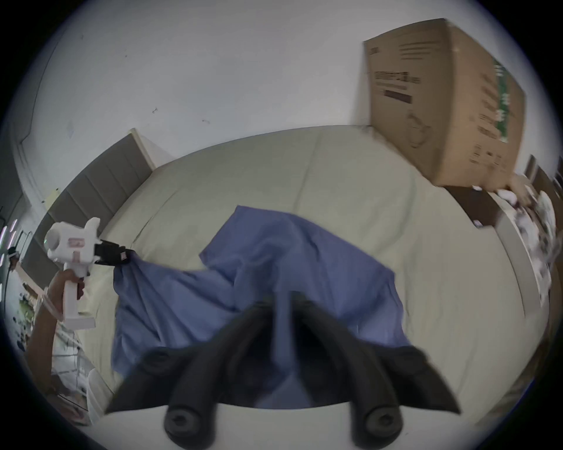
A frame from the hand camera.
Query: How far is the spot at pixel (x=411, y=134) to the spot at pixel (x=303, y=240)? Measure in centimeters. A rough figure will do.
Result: Somewhere around 54 cm.
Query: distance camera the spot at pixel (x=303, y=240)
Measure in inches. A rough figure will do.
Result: The spot at pixel (x=303, y=240) sits about 11 in away.
